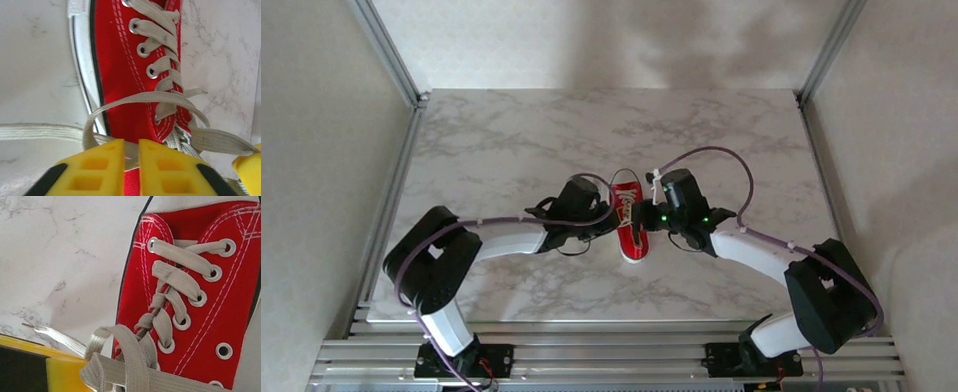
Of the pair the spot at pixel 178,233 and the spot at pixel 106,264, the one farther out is the spot at pixel 106,264.
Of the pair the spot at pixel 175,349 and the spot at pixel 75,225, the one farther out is the spot at pixel 75,225.
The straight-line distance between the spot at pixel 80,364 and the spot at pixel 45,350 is 3 centimetres.
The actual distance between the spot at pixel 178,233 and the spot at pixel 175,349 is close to 7 centimetres.
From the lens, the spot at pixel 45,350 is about 14 centimetres away.
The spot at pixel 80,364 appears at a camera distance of 12 centimetres.
